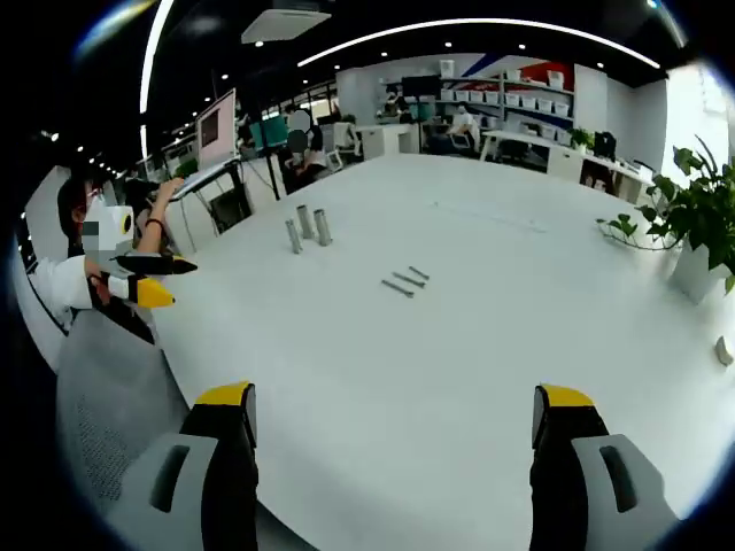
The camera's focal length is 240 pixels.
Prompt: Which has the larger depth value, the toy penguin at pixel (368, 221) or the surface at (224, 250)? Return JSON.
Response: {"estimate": null}

Prompt: How far away does the surface at (430, 484) sit from the point where this was shot? Answer in centimeters. Return JSON.
Response: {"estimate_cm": 14.8}

Prompt: Locate any cotter pins and estimate the distance from the camera (centimeters). Return JSON.
Response: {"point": [404, 279], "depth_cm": 38.8}

